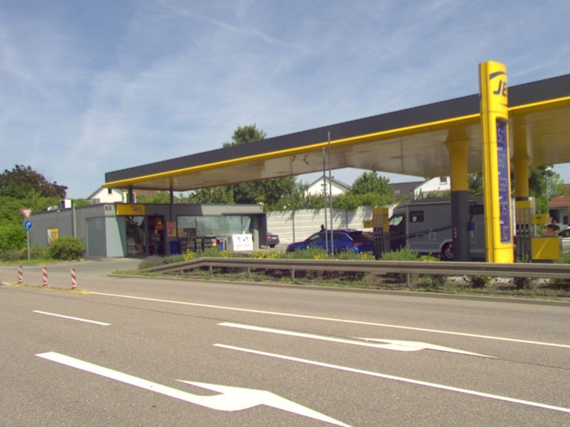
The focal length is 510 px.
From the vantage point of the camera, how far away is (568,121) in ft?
58.7

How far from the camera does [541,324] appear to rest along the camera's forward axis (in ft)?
27.7

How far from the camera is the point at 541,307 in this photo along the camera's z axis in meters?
10.3

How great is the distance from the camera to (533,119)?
17254 millimetres

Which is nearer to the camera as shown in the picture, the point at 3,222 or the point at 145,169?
the point at 145,169

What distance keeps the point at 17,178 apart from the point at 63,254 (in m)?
51.3

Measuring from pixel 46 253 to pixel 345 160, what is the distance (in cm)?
2146

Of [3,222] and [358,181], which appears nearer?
[3,222]

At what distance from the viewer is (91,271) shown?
88.7ft

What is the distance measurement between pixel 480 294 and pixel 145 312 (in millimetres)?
7696

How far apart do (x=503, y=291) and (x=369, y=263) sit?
11.5 ft

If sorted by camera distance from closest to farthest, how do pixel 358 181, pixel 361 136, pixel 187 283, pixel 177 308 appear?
1. pixel 177 308
2. pixel 187 283
3. pixel 361 136
4. pixel 358 181

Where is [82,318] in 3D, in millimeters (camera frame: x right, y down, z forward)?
(-4029, 2040, 10064)

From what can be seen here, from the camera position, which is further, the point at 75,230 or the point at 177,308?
the point at 75,230

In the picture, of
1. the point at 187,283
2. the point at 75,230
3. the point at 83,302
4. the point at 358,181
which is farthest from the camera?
the point at 358,181

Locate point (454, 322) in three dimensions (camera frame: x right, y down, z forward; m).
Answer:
(2.94, 1.84, 8.72)

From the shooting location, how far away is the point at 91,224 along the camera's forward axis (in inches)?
1291

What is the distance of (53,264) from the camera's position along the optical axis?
3217 centimetres

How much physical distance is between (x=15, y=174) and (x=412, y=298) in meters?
79.1

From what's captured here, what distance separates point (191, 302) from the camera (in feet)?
41.4

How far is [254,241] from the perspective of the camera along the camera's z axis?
40.0 m

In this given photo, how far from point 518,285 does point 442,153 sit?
1238 centimetres

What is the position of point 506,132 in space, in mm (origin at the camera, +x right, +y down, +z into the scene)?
(6412, -2279, 14794)
